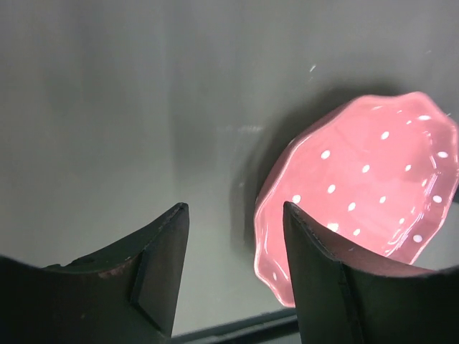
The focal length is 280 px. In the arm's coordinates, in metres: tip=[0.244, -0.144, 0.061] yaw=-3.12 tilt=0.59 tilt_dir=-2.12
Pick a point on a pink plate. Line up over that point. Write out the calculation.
Pink plate: at (371, 171)
Where the gripper would land: (211, 175)
Gap right in the image ~ 0.131 m
Gap up in the image ~ -0.012 m
Image right, in the arm's axes = (cos(yaw), sin(yaw)) = (cos(-3.12), sin(-3.12)) = (-1.000, -0.022)
Image up, in the arm's axes = (-sin(yaw), cos(yaw)) = (0.022, -1.000)
Move = gap right * image right + gap up * image up = 0.131 * (-1.000, -0.022) + (-0.012) * (0.022, -1.000) = (-0.131, 0.009) m
Target = tip + move = (0.244, -0.144) + (-0.131, 0.009) = (0.113, -0.135) m
Length of the move = sqrt((-0.131)**2 + 0.009**2) = 0.131 m
Lined up already (within 0.02 m)? 0.131 >= 0.02, so no
